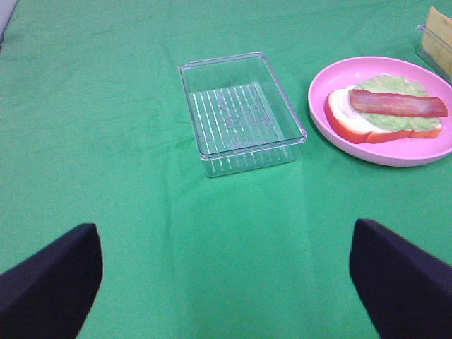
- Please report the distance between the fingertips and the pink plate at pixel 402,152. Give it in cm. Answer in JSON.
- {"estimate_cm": 40.9}
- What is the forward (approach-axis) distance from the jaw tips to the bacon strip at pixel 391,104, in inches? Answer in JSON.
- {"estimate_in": 14.6}
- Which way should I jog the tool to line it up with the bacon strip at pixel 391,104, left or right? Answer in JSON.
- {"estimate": "right"}
